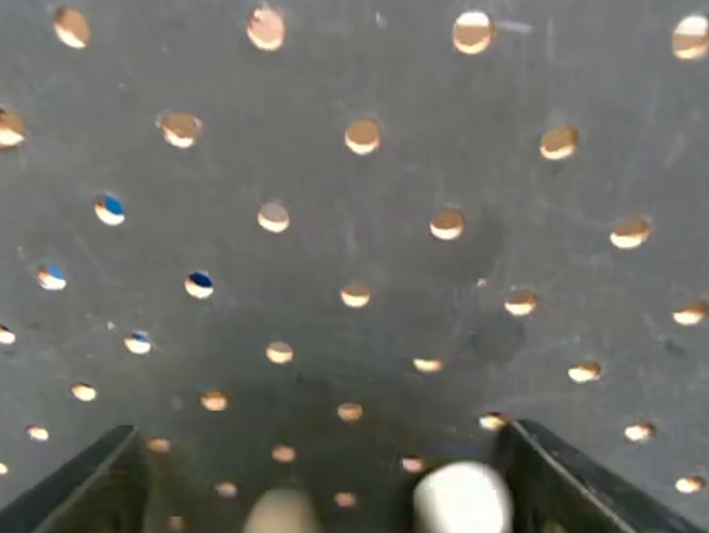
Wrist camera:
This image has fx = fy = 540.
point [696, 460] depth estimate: 0.10 m.
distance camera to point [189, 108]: 0.07 m.
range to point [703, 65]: 0.07 m.
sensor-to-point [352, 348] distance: 0.09 m.
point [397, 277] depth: 0.08 m.
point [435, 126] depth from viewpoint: 0.07 m.
